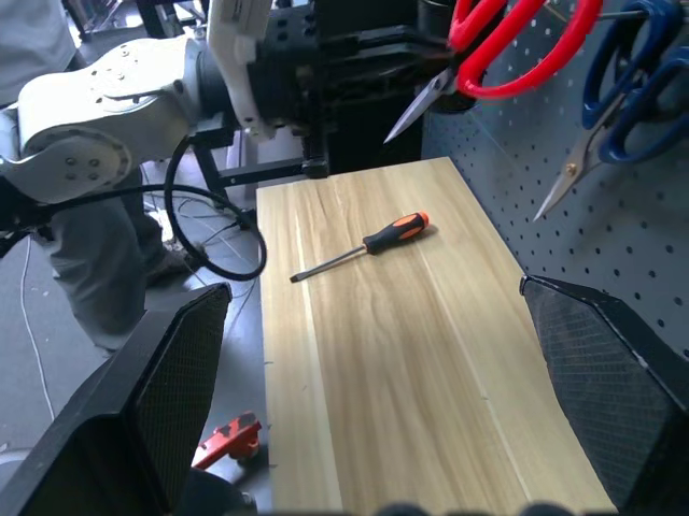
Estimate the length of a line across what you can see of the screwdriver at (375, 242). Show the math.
True span ≈ 17.5 cm
Endpoints: (296, 282), (427, 217)
Span in the image = √((427 − 296)² + (282 − 217)²) = 146 px
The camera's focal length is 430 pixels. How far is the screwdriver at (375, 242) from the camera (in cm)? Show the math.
Distance = focal length × true span ÷ span in the image = 430 × 17.5 ÷ 146 = 51.5 cm
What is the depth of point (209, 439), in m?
0.869
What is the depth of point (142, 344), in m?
0.071
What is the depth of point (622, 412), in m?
0.069
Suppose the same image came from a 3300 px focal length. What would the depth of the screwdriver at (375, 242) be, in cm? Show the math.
Distance = focal length × true span ÷ span in the image = 3300 × 17.5 ÷ 146 = 395.5 cm
